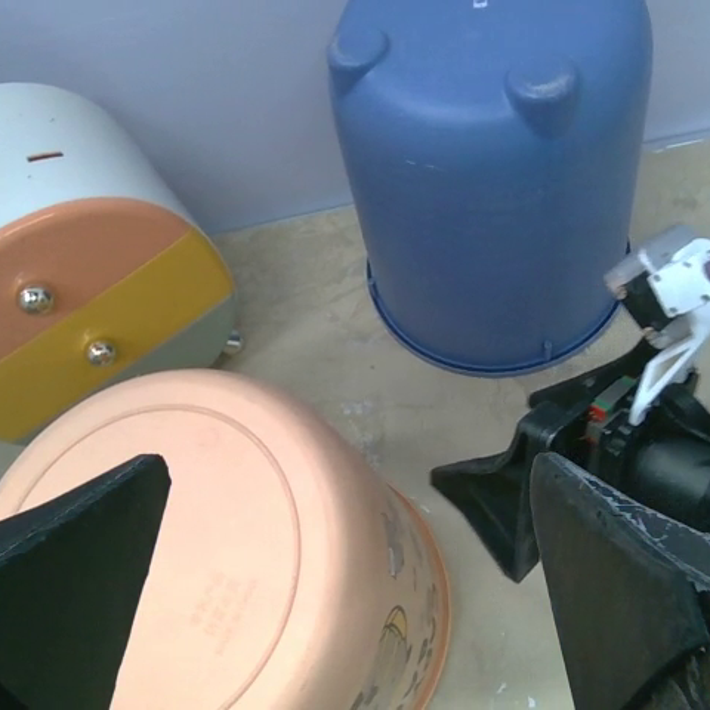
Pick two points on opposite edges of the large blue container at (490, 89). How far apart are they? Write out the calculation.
Physical size ≈ 18.7 cm
Edges: (351, 187), (633, 187)
Size in the image = 633 − 351 = 282 px
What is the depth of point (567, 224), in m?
0.401
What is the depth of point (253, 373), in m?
0.604
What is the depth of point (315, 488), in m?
0.289
